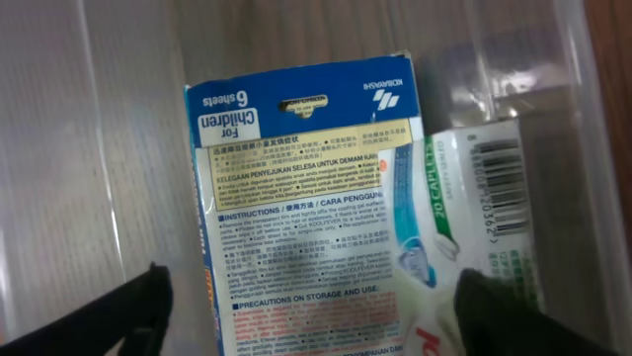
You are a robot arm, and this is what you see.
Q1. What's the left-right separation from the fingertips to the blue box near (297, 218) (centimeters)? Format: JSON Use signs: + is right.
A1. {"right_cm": -0.7}

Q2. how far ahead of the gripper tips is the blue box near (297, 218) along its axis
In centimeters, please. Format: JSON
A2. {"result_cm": 4.5}

